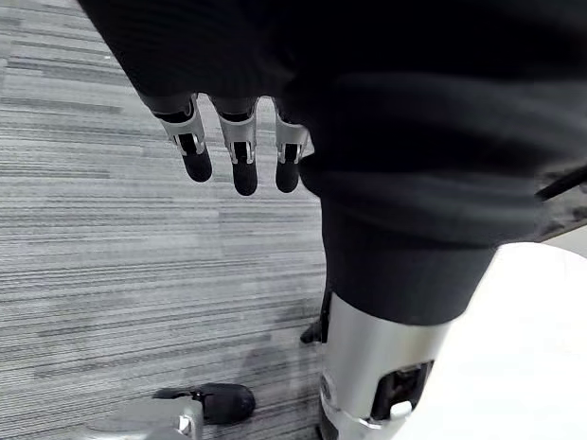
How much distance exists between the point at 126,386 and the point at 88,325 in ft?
0.446

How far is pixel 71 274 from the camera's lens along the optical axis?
0.573 meters

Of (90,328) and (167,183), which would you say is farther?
(167,183)

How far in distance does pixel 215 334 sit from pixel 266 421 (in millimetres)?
201

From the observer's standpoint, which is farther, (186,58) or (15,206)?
(15,206)

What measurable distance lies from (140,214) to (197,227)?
0.422 ft

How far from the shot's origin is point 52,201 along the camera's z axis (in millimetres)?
624

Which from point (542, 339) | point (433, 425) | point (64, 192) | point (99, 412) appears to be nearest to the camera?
point (433, 425)

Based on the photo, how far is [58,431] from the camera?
0.466 m

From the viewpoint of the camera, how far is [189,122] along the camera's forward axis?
5.44 inches

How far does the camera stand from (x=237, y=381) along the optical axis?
578 mm

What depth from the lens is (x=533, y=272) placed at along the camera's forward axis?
1.449ft

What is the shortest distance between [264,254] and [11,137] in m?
0.637

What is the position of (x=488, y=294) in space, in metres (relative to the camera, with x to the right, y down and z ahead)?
(0.272, 0.105, 0.387)

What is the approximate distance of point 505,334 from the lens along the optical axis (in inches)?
14.46

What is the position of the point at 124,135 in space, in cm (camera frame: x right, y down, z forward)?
(-43.5, -21.6, 74.5)

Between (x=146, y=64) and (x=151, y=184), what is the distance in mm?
714

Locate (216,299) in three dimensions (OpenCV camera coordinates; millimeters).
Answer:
(-173, 179, 634)

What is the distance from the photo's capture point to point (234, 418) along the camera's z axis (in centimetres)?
52.9

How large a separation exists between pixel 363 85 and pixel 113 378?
665 mm

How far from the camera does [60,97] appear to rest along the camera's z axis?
2.417 ft

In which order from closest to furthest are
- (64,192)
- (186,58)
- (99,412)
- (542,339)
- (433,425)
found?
(186,58) → (433,425) → (542,339) → (99,412) → (64,192)
